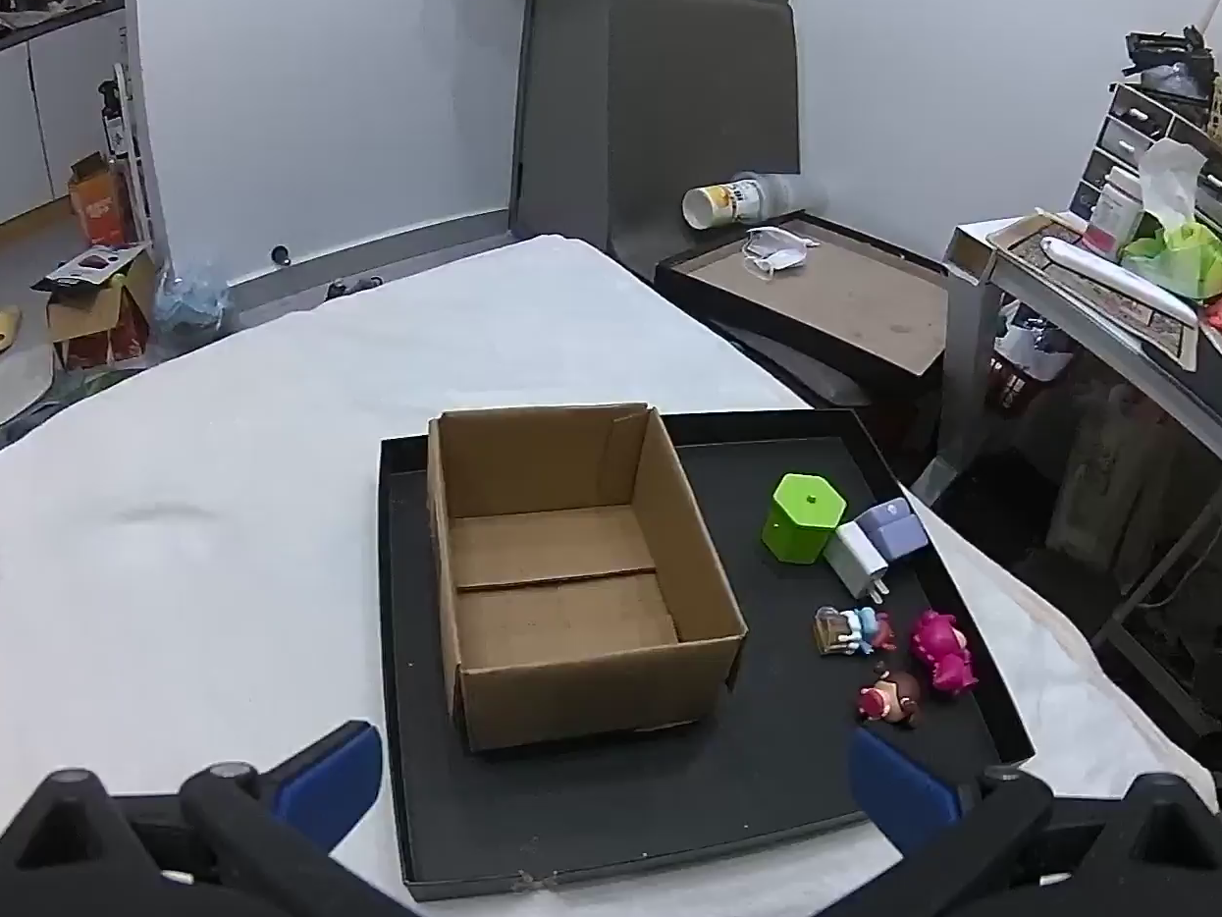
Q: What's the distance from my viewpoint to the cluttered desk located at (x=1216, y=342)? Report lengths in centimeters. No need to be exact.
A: ~49 cm
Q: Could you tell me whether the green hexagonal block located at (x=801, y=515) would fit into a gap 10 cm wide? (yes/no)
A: Yes
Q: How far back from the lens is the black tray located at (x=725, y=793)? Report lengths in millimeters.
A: ~421 mm
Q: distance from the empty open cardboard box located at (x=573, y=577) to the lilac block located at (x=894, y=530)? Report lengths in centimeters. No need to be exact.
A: ~24 cm
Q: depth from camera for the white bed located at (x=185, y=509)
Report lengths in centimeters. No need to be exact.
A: ~52 cm
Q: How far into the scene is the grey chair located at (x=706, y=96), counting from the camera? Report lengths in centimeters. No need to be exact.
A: ~91 cm
